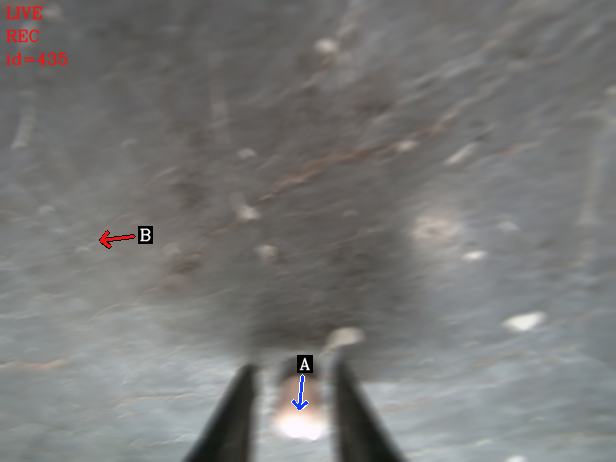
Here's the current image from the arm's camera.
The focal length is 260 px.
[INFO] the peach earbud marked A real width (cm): 2
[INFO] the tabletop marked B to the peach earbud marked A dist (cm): 8
